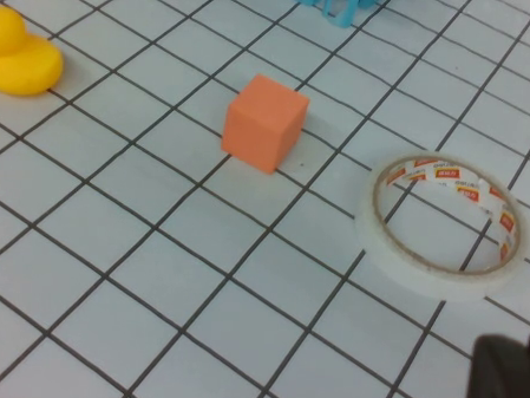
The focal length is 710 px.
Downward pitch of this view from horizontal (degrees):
50
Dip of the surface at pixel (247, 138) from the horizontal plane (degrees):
89
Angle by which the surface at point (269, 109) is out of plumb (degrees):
87
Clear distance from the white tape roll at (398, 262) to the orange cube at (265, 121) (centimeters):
5
